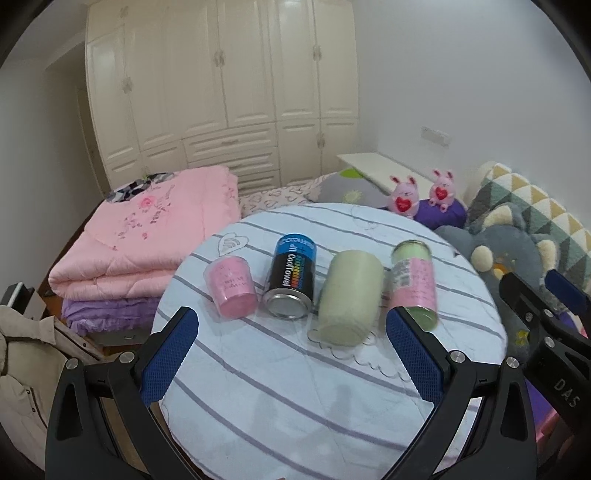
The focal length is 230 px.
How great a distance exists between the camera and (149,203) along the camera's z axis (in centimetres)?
98.2

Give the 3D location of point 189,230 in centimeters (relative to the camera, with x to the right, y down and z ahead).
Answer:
(-38.0, -4.9, 80.0)

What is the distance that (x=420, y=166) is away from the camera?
1288mm

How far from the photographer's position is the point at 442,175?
734 millimetres

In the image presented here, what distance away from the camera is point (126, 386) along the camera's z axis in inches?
1.84

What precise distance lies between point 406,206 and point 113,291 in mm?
1120

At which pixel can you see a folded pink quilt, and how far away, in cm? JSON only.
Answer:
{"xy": [148, 236], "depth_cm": 75.8}

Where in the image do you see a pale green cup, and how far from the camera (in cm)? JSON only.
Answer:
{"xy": [348, 295], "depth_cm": 24.4}

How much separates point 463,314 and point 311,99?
6.299ft

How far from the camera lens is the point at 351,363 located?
0.233 meters

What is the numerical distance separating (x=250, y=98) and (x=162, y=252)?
1449mm

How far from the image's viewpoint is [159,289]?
71.7 centimetres

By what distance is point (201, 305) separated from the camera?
12.37 inches

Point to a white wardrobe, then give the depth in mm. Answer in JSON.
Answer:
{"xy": [221, 91], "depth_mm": 1428}

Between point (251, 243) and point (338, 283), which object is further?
point (251, 243)

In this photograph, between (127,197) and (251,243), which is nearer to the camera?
(251,243)

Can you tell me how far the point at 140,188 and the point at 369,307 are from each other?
4.498 ft

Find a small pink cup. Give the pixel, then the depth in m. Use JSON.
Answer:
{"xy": [231, 291], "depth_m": 0.272}

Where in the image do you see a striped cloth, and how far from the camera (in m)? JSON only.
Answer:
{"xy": [296, 388], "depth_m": 0.214}

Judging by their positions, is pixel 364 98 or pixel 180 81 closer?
pixel 180 81

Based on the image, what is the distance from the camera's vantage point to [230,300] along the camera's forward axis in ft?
0.881

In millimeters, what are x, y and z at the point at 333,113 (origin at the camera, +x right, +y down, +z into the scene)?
(379, -1149, 1762)
